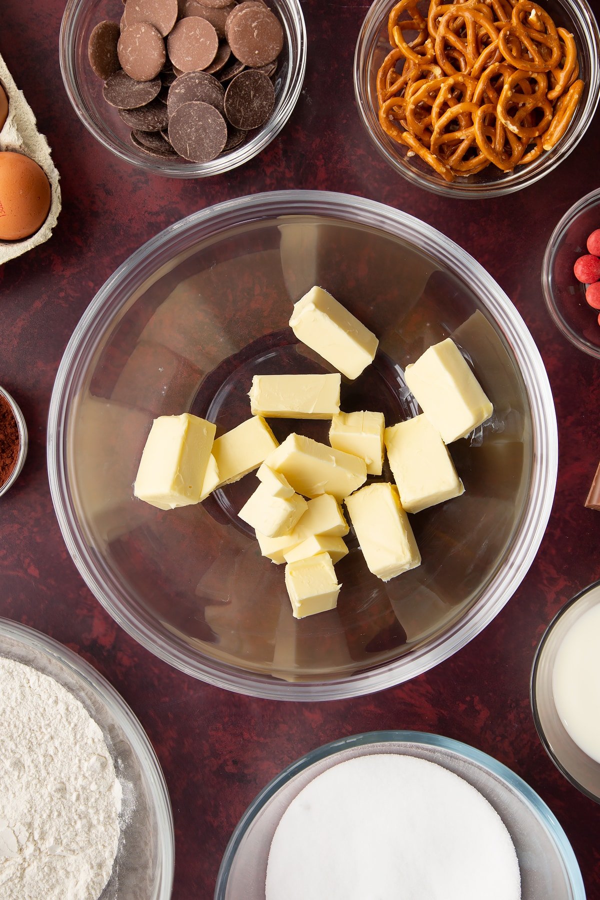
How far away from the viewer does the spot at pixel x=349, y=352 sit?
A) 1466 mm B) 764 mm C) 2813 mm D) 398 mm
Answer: D
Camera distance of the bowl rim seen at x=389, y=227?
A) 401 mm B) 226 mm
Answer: A
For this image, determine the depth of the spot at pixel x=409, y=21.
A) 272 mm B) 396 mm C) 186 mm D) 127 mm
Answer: B
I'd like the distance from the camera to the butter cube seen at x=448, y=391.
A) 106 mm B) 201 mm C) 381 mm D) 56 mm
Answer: C
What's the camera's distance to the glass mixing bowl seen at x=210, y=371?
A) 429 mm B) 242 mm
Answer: A
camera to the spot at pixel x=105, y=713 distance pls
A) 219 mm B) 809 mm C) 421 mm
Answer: C
